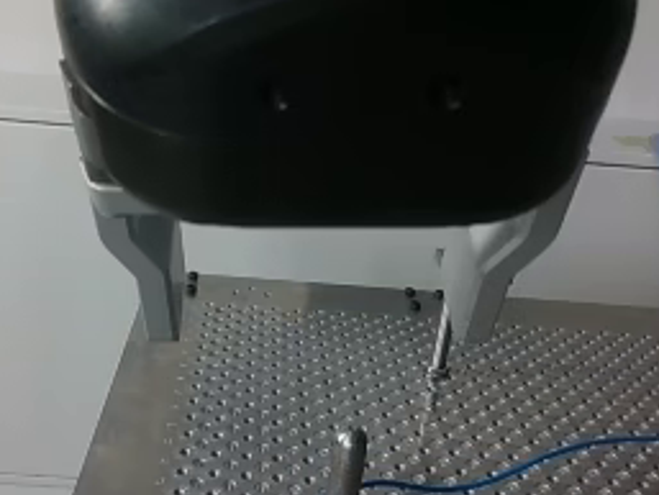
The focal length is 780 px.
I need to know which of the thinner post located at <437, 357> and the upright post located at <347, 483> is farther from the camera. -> thinner post
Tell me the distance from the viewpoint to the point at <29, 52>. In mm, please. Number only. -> 1273
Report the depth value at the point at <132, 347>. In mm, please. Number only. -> 609
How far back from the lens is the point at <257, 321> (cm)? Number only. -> 67.8
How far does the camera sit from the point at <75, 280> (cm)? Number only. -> 122.9
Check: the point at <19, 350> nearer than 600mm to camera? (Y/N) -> N.
